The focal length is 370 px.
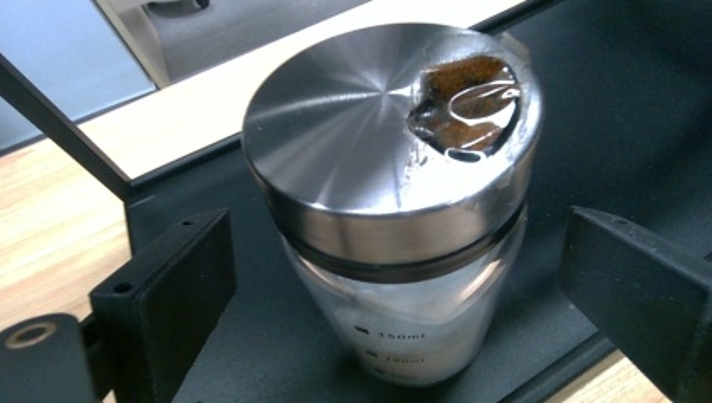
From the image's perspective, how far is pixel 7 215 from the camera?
0.833ft

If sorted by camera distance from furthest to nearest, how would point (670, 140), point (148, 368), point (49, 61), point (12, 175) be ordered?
point (49, 61), point (12, 175), point (670, 140), point (148, 368)

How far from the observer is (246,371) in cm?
17.1

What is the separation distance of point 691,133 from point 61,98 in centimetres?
197.1

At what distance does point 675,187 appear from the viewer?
0.18 meters

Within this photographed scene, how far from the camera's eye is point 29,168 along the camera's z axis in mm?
281

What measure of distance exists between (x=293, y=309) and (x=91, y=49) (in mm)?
1783

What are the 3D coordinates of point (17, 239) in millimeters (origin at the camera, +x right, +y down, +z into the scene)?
(-224, 25, 239)

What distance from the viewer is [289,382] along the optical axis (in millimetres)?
165

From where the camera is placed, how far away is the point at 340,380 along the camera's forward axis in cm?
16.3

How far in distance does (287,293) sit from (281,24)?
1.91 m

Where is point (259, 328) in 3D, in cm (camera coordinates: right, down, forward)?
(-4.8, 6.3, 18.0)

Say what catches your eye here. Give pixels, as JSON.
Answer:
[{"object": "jar", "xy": [392, 168]}]

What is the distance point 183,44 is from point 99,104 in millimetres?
528

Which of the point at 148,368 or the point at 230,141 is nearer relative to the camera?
the point at 148,368

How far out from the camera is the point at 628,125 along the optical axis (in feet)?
0.69

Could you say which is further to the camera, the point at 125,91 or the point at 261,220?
the point at 125,91

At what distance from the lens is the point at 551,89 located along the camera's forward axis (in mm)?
239
